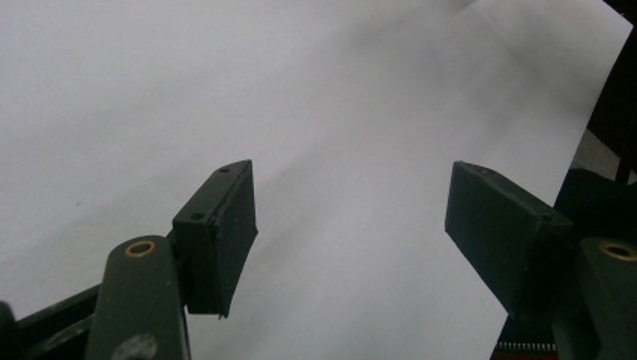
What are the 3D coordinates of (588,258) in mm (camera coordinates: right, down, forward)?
(53, 16, 63)

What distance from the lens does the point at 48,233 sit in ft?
0.423

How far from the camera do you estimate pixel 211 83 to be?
183mm

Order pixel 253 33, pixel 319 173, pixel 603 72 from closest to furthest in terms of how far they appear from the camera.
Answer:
pixel 319 173 < pixel 253 33 < pixel 603 72

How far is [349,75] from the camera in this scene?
0.219 meters

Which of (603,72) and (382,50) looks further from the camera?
(603,72)

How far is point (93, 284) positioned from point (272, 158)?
0.095 m

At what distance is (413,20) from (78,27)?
0.236 m

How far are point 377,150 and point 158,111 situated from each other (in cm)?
12.3

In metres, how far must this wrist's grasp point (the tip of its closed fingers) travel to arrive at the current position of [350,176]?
0.072

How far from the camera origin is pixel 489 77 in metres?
0.267

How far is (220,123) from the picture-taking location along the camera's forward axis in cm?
17.3

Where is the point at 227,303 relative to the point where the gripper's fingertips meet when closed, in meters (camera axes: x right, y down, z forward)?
(-0.032, 0.023, -0.036)

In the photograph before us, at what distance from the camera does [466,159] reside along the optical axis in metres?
0.217

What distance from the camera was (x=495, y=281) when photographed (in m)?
0.084

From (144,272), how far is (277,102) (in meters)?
0.144

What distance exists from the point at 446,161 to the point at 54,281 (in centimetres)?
21.1

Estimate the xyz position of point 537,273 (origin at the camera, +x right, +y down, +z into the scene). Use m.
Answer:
(0.050, 0.021, 0.073)

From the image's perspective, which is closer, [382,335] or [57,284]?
[57,284]

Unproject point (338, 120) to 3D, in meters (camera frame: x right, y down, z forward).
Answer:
(0.013, -0.036, 0.199)

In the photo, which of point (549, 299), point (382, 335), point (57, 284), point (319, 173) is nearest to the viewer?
point (549, 299)

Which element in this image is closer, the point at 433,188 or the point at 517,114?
the point at 433,188

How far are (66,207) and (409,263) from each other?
0.527 ft

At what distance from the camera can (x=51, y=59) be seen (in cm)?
16.1

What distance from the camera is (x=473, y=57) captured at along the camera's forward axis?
27.3 centimetres

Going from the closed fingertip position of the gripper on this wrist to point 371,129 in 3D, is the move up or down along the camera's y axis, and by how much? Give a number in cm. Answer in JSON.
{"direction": "up", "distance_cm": 3.8}

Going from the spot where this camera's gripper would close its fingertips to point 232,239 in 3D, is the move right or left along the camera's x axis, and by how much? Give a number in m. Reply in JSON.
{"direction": "left", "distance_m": 0.032}
